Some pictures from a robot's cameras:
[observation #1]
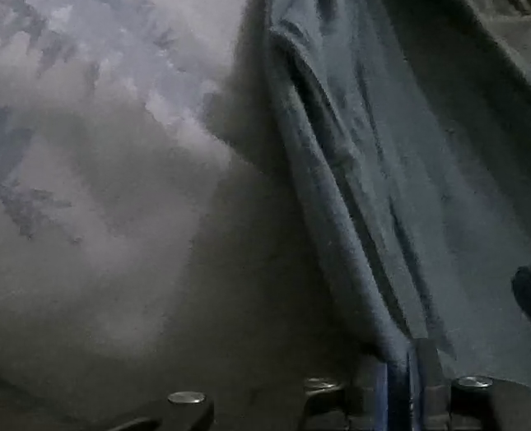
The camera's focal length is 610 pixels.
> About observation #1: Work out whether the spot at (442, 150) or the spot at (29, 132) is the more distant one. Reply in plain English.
Ranking the spot at (442, 150) and the spot at (29, 132) by depth, the farther comes out as the spot at (442, 150).
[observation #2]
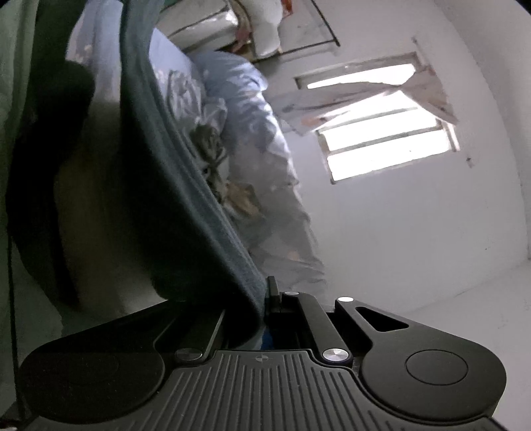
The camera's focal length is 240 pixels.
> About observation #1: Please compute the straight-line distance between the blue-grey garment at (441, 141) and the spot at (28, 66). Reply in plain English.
The distance of the blue-grey garment at (441, 141) from the spot at (28, 66) is about 24.5 cm.
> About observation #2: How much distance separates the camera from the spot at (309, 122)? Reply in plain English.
The distance between the lens and the spot at (309, 122) is 162.4 cm.
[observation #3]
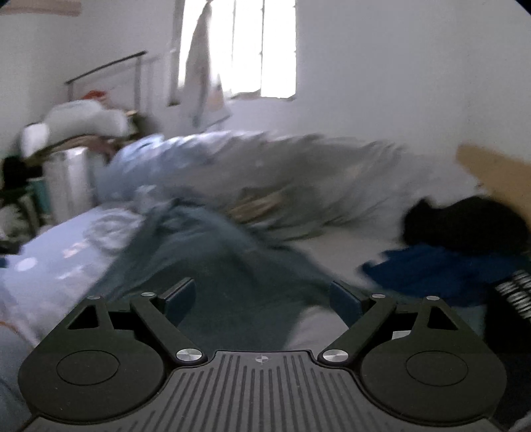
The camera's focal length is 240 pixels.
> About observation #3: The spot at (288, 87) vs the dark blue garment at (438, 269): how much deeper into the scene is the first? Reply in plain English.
The difference in camera distance, the spot at (288, 87) minus the dark blue garment at (438, 269), is 77.2 cm.
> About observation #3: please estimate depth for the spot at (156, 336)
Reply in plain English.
Measured from the camera, the spot at (156, 336) is 6.3 cm away.
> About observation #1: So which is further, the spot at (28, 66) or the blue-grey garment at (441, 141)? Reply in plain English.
Measured from the camera, the farther of the spot at (28, 66) and the blue-grey garment at (441, 141) is the blue-grey garment at (441, 141).
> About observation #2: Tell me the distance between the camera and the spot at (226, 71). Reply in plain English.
The camera is separated from the spot at (226, 71) by 111.6 cm.
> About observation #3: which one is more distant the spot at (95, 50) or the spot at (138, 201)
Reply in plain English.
Between the spot at (138, 201) and the spot at (95, 50), the one that lies farther from the camera is the spot at (95, 50).
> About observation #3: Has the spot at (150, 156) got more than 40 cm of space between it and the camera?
yes
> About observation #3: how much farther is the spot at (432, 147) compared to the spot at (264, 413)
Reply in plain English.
The front-to-back separation from the spot at (264, 413) back to the spot at (432, 147) is 113.3 cm.
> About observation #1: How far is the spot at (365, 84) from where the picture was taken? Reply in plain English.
The camera sees the spot at (365, 84) at a depth of 29.3 cm.
